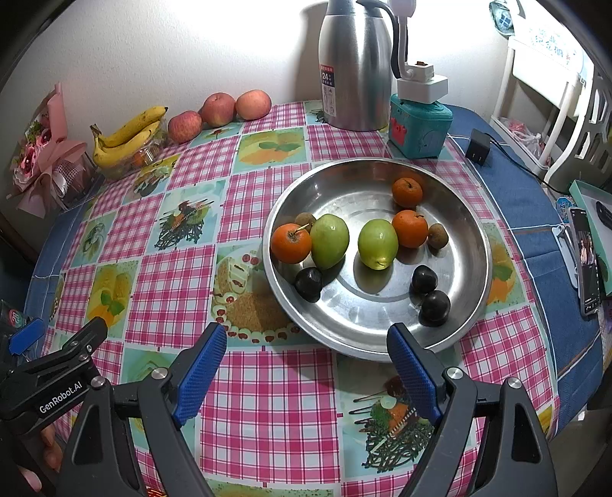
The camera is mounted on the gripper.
The extra depth of the surface at column 249, row 348 over the surface at column 237, row 425 is 4 centimeters.
The extra depth of the surface at column 369, row 145 over the surface at column 344, row 428 is 18 centimeters.
The extra depth of the surface at column 433, row 166 over the surface at column 272, row 429 is 14 centimeters.
Relative to the camera, the surface at column 304, row 317 sits at a depth of 19 centimeters.
As the crow flies, the surface at column 304, row 317 to the surface at column 237, row 425 is 12 centimeters.
